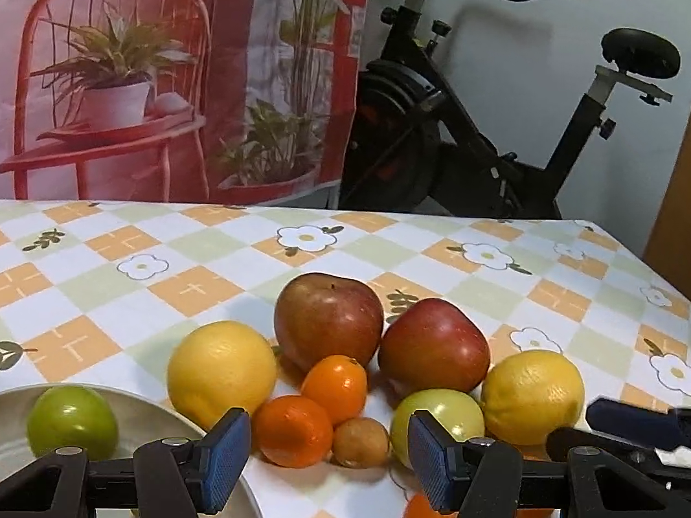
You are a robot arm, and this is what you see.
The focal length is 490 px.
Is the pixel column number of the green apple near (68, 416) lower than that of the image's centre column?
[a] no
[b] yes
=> b
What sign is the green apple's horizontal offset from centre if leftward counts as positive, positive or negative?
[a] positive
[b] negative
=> a
